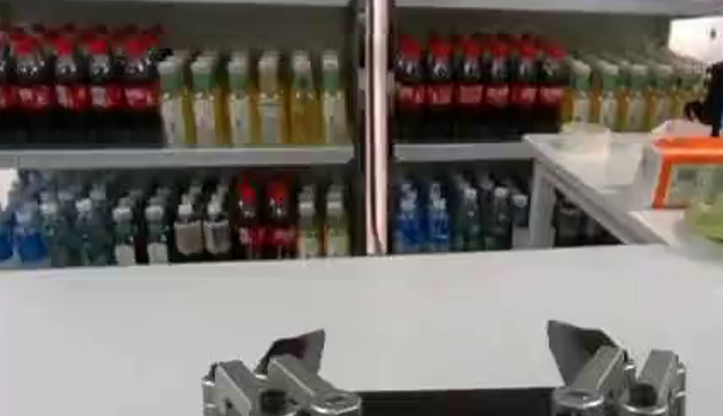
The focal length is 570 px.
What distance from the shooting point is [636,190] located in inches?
33.14

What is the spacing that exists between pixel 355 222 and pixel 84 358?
100.1 centimetres

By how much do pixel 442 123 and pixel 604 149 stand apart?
42.4cm

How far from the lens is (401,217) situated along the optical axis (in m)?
1.412

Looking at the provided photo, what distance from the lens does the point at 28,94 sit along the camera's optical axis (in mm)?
1298

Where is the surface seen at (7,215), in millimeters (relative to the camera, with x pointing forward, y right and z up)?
(1424, -828, -19)

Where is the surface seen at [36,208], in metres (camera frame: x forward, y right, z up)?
(1.414, -0.758, -0.003)

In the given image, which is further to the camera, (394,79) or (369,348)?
(394,79)

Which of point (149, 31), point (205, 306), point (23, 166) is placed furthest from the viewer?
point (149, 31)

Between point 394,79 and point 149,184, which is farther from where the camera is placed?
point 149,184

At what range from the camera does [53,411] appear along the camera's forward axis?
0.425m

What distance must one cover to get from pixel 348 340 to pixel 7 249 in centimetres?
122.0

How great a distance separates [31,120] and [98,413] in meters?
1.106

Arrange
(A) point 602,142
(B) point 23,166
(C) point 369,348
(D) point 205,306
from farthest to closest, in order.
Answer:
(B) point 23,166 > (A) point 602,142 > (D) point 205,306 > (C) point 369,348

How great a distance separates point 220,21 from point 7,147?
1.942 ft

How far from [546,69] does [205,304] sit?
1079mm

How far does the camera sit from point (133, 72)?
1305 mm

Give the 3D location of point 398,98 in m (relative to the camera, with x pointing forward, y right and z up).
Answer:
(1.333, 0.089, 0.258)

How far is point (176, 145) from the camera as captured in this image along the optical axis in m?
1.351

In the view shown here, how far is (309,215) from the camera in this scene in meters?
1.409

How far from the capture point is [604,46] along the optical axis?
164.1cm

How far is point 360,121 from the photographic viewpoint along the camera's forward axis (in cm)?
125.7

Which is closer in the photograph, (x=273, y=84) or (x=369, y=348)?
(x=369, y=348)
